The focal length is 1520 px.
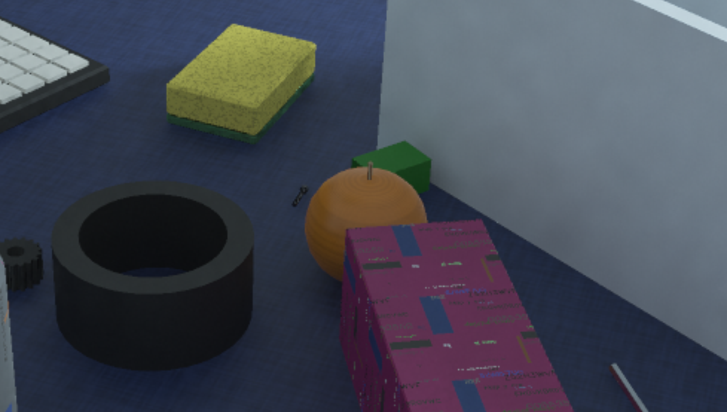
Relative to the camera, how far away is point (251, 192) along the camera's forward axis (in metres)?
0.905

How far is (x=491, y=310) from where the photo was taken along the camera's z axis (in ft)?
2.303

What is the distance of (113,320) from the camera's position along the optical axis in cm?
74.6

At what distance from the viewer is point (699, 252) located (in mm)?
783

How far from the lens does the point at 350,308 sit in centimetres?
75.5

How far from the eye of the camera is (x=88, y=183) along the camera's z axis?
903mm

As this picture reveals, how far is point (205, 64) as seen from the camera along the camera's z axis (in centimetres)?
97.6

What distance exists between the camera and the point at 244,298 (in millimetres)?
778

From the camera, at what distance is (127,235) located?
32.21 inches

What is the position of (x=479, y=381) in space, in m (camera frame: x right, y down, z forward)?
(0.050, 0.076, 0.658)
